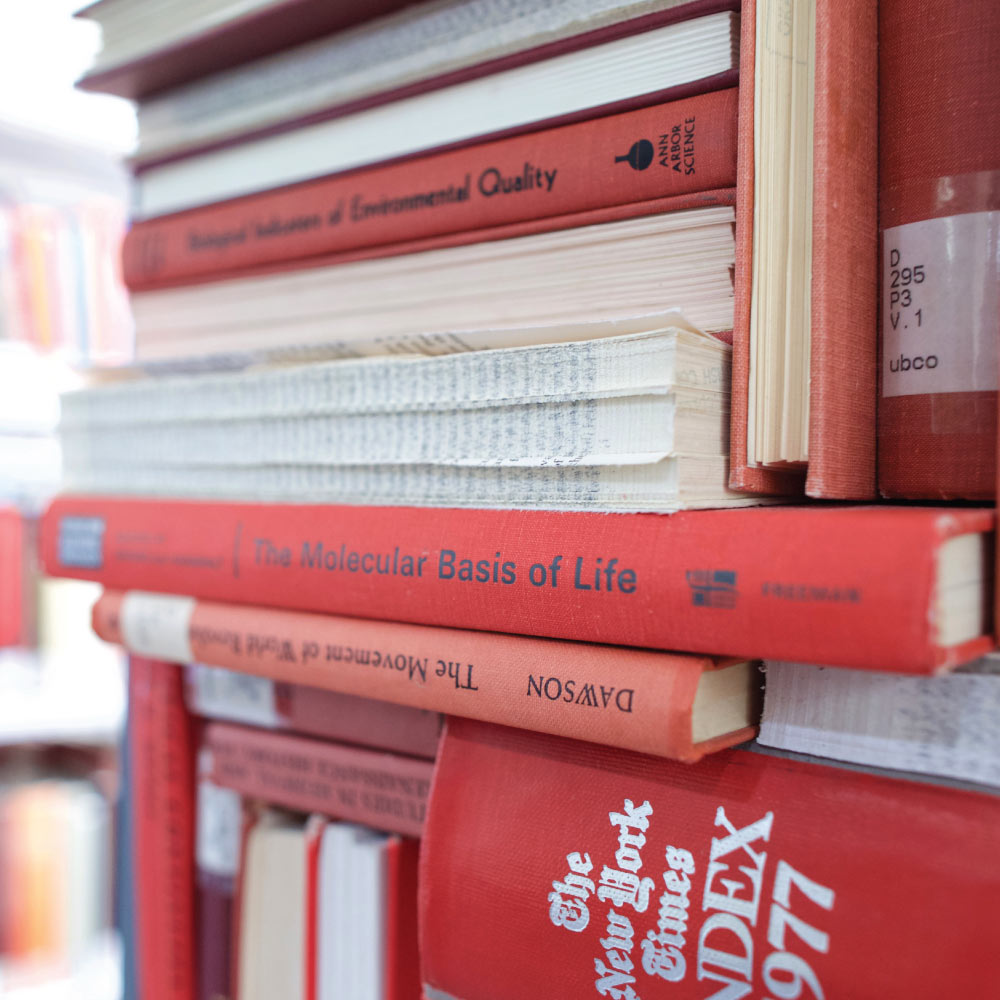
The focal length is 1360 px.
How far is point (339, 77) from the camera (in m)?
0.431
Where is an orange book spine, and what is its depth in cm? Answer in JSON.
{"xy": [438, 671], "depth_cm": 35.8}
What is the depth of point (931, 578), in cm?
28.6
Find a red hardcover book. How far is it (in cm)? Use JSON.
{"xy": [566, 573], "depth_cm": 33.4}
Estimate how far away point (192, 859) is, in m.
0.498
